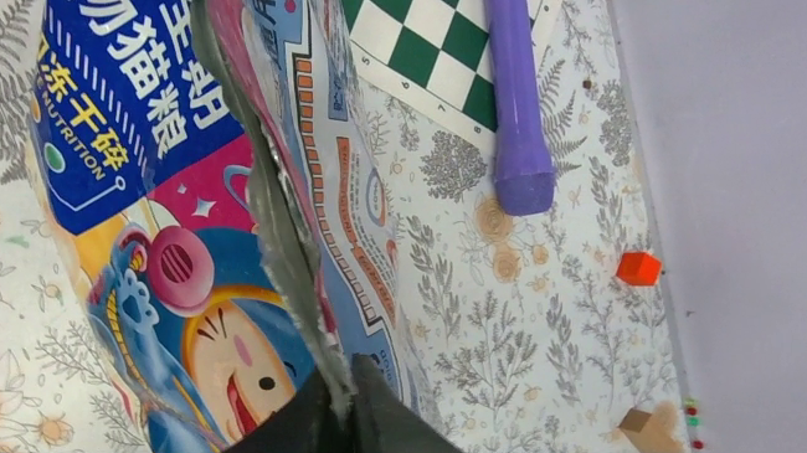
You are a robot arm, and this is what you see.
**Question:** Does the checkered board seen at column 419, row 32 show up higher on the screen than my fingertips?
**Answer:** Yes.

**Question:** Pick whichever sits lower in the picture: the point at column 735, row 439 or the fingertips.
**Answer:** The point at column 735, row 439.

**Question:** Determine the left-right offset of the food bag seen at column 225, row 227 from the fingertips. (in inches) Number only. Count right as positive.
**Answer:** -1.5

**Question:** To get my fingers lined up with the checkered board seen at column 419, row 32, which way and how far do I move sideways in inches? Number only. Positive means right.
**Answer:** +2.2

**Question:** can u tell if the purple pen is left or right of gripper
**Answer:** right

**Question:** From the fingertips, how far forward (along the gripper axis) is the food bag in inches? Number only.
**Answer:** 1.8

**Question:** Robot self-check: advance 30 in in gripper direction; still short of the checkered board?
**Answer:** No.

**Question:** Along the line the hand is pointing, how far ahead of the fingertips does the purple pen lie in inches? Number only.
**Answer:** 10.4

